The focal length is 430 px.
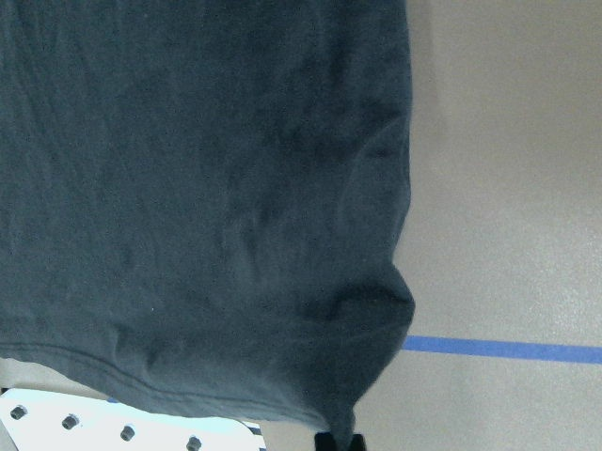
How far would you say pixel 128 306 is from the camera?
29.0 cm

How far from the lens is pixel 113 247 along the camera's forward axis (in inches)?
10.85

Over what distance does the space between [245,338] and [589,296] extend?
0.579ft

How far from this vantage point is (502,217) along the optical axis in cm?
19.5

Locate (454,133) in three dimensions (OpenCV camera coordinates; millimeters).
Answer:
(66, -39, 187)

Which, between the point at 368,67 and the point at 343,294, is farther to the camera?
the point at 343,294

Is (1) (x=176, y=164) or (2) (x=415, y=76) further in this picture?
(1) (x=176, y=164)

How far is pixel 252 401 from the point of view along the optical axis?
0.841 ft

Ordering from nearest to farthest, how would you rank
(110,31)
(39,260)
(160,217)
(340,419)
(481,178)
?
(340,419) < (481,178) < (110,31) < (160,217) < (39,260)

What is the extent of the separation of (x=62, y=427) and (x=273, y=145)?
1.051 feet

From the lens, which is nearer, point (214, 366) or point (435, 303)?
point (435, 303)

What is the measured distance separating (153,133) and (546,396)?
0.25m

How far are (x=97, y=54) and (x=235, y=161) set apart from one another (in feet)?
0.30

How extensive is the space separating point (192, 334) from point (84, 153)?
126mm

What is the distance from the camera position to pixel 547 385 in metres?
0.22

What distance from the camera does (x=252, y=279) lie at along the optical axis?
9.56 inches

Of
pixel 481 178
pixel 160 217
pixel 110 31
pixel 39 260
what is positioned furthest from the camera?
pixel 39 260

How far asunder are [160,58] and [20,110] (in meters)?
0.10

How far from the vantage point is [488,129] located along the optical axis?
0.18 m

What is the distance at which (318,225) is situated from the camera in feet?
0.71

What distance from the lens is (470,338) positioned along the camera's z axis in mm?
226

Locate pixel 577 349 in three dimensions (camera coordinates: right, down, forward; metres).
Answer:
(0.133, 0.061, 0.210)

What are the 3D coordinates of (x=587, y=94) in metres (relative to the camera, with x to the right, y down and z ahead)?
(0.110, -0.050, 0.167)
